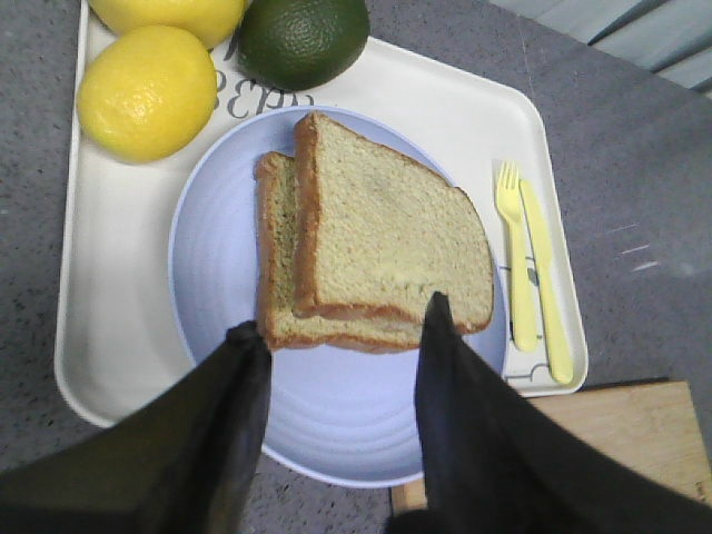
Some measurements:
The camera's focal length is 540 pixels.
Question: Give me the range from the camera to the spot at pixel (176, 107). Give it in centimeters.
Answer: 27.1

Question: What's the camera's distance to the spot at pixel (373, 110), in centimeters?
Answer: 40.1

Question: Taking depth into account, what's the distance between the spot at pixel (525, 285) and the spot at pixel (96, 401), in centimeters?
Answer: 30.9

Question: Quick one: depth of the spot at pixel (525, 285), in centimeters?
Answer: 42.7

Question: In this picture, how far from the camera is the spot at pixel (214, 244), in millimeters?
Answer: 305

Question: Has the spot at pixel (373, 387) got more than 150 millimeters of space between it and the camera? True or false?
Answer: true

